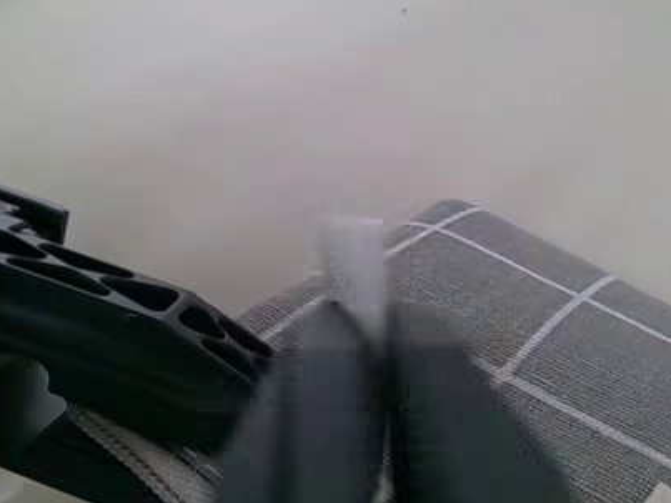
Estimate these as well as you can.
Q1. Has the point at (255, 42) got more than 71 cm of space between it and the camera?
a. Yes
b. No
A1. b

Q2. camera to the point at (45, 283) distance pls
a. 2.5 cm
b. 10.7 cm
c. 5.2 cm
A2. b

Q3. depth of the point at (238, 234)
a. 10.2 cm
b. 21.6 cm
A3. b

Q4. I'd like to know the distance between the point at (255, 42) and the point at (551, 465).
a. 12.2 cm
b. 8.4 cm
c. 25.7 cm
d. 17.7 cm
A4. c

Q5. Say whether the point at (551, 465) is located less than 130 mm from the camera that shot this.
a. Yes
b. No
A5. a

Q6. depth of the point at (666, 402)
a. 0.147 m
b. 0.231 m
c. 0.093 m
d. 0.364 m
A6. a

